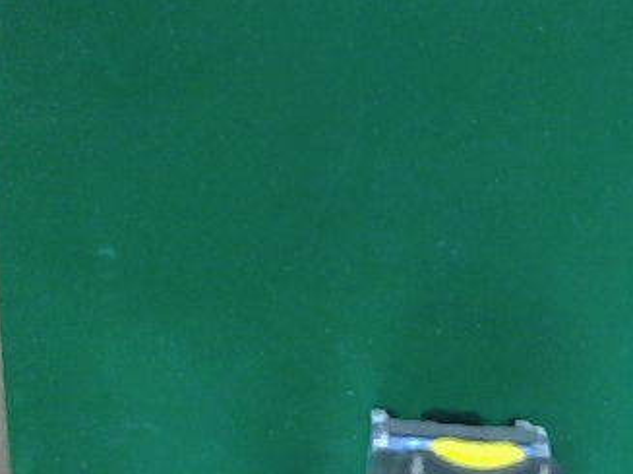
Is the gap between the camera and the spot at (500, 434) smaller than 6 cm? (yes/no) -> no
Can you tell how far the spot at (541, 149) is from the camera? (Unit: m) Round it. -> approx. 0.15 m
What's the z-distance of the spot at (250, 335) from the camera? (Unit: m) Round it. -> approx. 0.16 m
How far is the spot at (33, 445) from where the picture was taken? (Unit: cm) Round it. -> approx. 16 cm
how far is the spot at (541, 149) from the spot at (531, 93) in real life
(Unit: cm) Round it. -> approx. 1 cm
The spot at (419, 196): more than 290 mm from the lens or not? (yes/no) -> no
